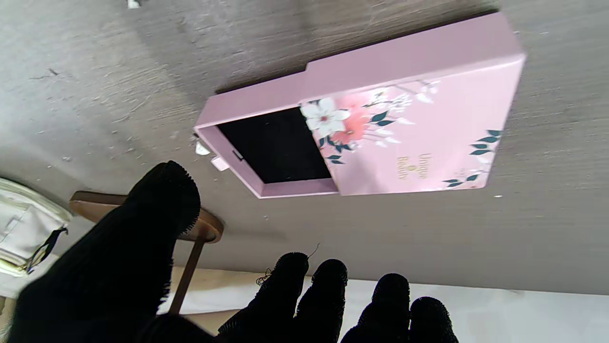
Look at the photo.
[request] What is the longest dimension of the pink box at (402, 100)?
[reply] 16.9 centimeters
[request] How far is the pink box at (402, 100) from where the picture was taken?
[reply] 11.7 centimeters
